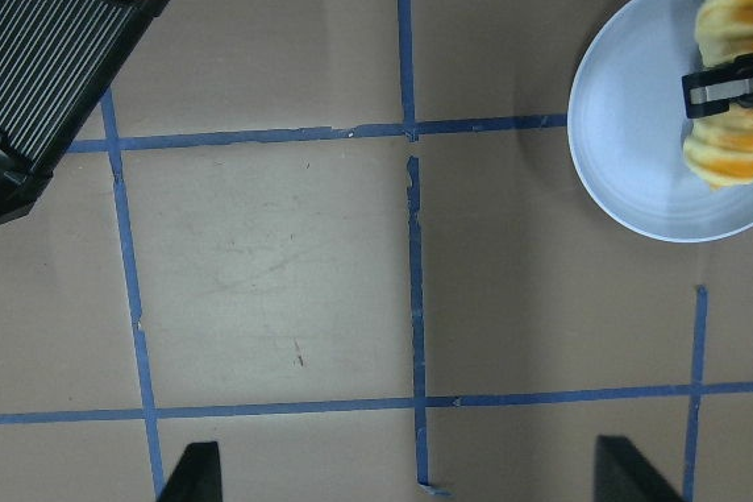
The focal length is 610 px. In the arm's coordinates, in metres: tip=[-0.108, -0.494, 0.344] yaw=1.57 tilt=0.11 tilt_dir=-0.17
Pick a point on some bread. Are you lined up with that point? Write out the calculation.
Bread: pixel (727, 145)
Going straight down, the gripper lands at: (378, 211)
Offset right in the picture ≈ 0.252 m
Offset up in the picture ≈ 0.056 m
Picture right, in the arm's axes = (cos(yaw), sin(yaw)) = (cos(1.57), sin(1.57)) = (0.001, 1.000)
Picture up, in the arm's axes = (-sin(yaw), cos(yaw)) = (-1.000, 0.001)
Move = offset right × picture right + offset up × picture up = 0.252 × (0.001, 1.000) + 0.056 × (-1.000, 0.001) = (-0.056, 0.252) m
New position = tip + move = (-0.108, -0.494) + (-0.056, 0.252) = (-0.164, -0.242) m
Distance to move = √((-0.056)² + 0.252²) = 0.258 m
Lined up (within 0.02 m)? 0.258 ≥ 0.02, so no
